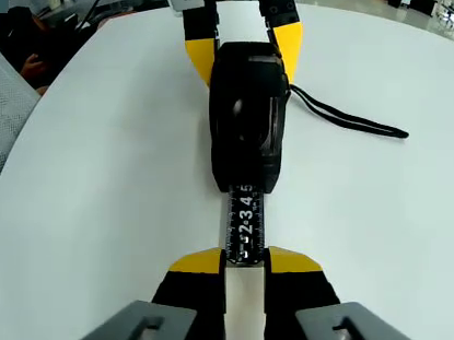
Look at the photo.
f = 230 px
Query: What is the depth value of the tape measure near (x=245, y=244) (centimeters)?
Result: 12.2 centimeters
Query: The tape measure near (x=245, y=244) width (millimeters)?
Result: 21 millimeters
